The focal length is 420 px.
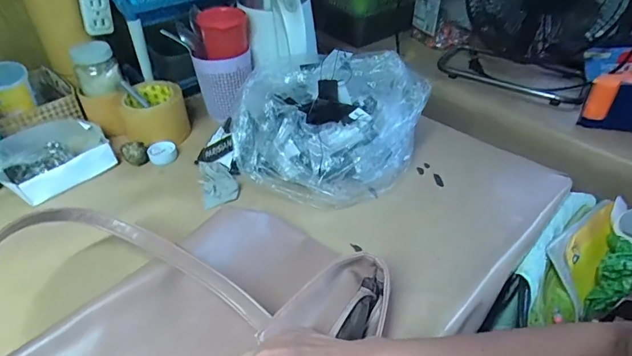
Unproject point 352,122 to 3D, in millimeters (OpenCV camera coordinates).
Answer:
(54, -82, 623)

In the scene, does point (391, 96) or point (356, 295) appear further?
point (391, 96)

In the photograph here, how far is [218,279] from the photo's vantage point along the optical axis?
1.360 feet

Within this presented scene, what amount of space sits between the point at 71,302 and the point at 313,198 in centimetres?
31.1

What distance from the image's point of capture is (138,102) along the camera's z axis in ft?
2.27

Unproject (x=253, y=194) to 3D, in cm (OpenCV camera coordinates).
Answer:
(-8.7, 2.3, 58.6)

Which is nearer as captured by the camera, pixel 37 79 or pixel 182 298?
pixel 182 298

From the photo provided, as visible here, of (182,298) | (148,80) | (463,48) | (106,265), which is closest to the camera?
(182,298)

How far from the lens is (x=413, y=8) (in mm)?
1048

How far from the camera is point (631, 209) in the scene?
0.65m

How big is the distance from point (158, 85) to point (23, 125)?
0.704 ft

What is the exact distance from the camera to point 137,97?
0.69m

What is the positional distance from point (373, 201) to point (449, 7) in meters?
0.78

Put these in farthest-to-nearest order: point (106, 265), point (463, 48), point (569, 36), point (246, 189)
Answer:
point (463, 48)
point (569, 36)
point (246, 189)
point (106, 265)

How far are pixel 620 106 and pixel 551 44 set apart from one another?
191 millimetres

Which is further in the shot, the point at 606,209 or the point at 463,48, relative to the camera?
the point at 463,48

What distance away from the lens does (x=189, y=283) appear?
422mm

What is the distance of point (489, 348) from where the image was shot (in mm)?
344

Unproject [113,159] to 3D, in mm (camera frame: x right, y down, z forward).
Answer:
(-310, -28, 647)

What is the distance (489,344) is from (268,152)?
350 mm

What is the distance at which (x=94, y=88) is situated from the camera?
0.67m

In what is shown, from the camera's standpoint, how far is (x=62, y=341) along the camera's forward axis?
0.38 m

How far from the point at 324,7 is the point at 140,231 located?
741mm
